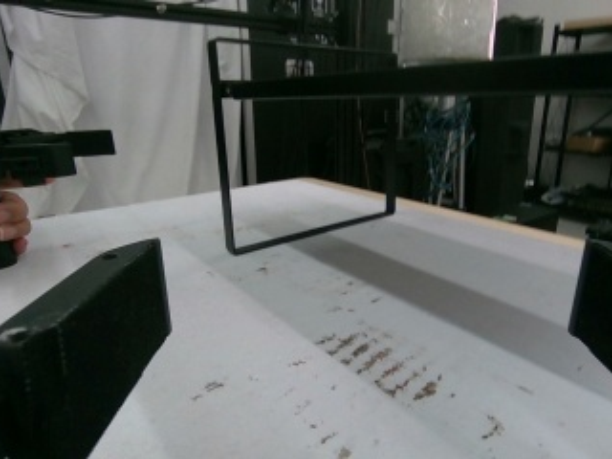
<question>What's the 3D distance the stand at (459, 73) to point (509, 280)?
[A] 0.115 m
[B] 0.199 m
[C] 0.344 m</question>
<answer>B</answer>
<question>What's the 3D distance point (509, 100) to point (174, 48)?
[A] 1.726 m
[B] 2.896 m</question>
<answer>A</answer>
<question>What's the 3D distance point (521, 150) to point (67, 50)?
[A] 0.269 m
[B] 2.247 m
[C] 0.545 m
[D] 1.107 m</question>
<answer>B</answer>
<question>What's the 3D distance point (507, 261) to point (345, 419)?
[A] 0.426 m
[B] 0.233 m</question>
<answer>B</answer>
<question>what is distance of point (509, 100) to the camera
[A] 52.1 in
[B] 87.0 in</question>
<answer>B</answer>
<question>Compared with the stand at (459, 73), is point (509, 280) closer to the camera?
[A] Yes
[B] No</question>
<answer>B</answer>
